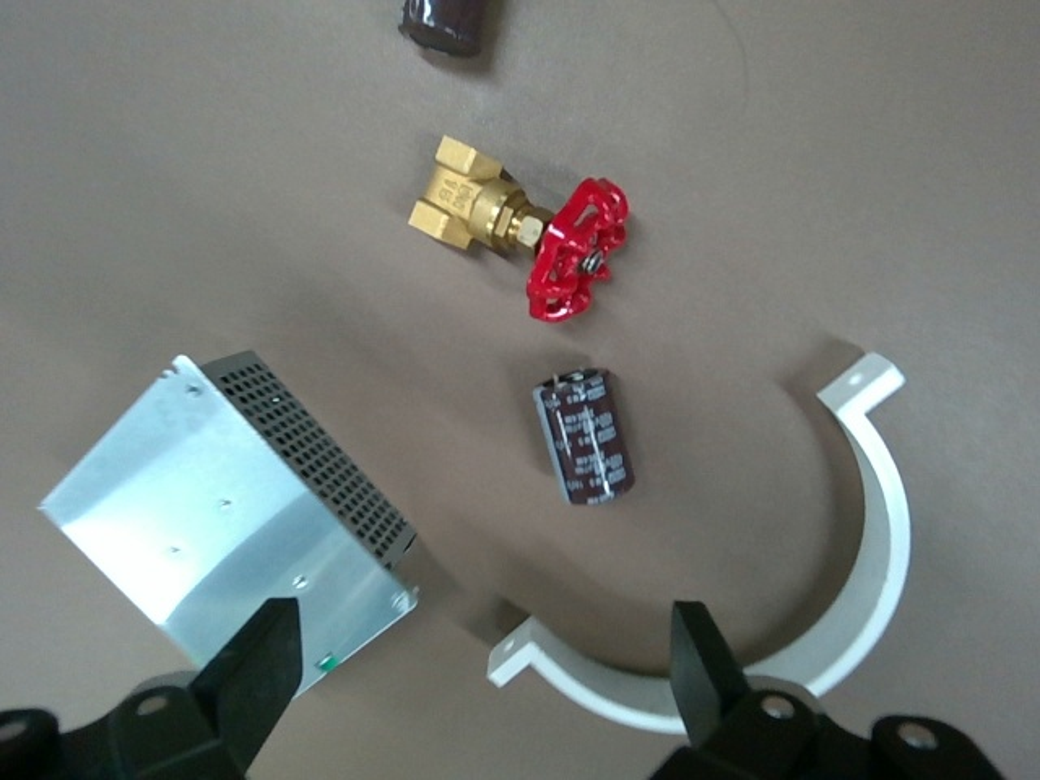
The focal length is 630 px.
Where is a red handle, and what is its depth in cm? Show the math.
Pixel: (587, 231)
Edges: (551, 320), (606, 181)
Size in the image = sqrt((606 - 551)^2 + (320 - 181)^2) = 149 px
Real size ≈ 4.9 cm
Distance = focal length * real size / size in the image = 630 * 4.9 / 149 = 20.7 cm
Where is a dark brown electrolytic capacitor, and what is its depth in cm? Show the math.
Pixel: (442, 25)
Edges: (402, 28), (480, 28)
Size in the image = 480 - 402 = 78 px
Real size ≈ 2.7 cm
Distance = focal length * real size / size in the image = 630 * 2.7 / 78 = 21.8 cm
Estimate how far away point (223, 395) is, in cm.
23.4
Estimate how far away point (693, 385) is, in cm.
25.0
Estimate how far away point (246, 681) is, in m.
0.122
